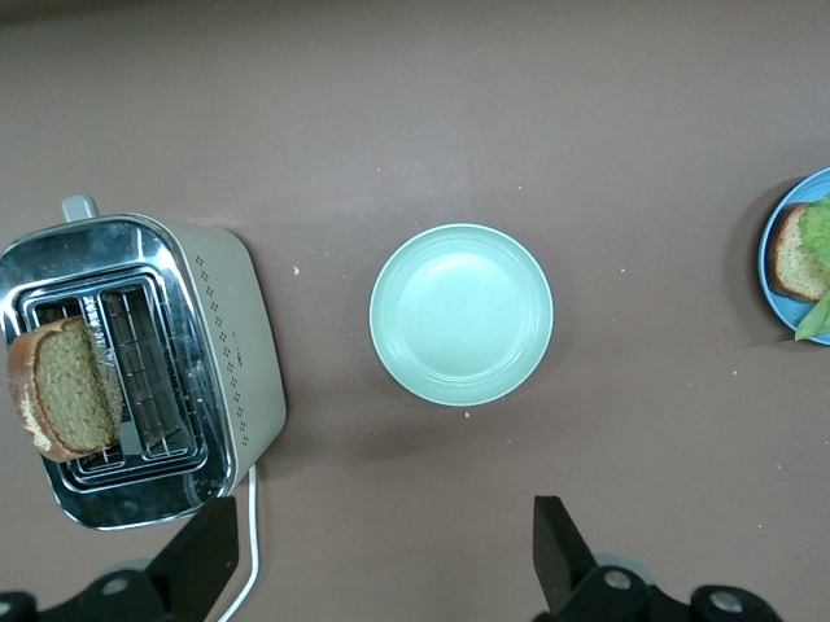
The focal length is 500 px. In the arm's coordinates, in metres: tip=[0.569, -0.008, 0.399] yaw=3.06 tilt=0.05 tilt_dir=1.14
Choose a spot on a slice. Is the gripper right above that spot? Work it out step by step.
Slice: at (65, 390)
Going straight down, the gripper lands at: (415, 325)
Error right in the picture ≈ -0.254 m
Error up in the picture ≈ -0.014 m
Picture right, in the arm's axes = (cos(yaw), sin(yaw)) = (cos(3.06), sin(3.06)) = (-0.997, 0.082)
Picture up, in the arm's axes = (-sin(yaw), cos(yaw)) = (-0.082, -0.997)
Move = error right * picture right + error up * picture up = -0.254 * (-0.997, 0.082) + (-0.014) * (-0.082, -0.997) = (0.254, -0.007) m
New position = tip + move = (0.569, -0.008) + (0.254, -0.007) = (0.823, -0.015) m
Distance to move = sqrt(0.254^2 + (-0.007)^2) = 0.254 m
Lined up (within 0.02 m)? 0.254 >= 0.02, so no
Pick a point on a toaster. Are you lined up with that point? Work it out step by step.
Toaster: at (235, 376)
Going straight down, the gripper lands at: (415, 325)
Error right in the picture ≈ -0.152 m
Error up in the picture ≈ -0.020 m
Picture right, in the arm's axes = (cos(yaw), sin(yaw)) = (cos(3.06), sin(3.06)) = (-0.997, 0.082)
Picture up, in the arm's axes = (-sin(yaw), cos(yaw)) = (-0.082, -0.997)
Move = error right * picture right + error up * picture up = -0.152 * (-0.997, 0.082) + (-0.020) * (-0.082, -0.997) = (0.153, 0.007) m
New position = tip + move = (0.569, -0.008) + (0.153, 0.007) = (0.722, -0.001) m
Distance to move = sqrt(0.153^2 + 0.007^2) = 0.153 m
Lined up (within 0.02 m)? 0.153 >= 0.02, so no
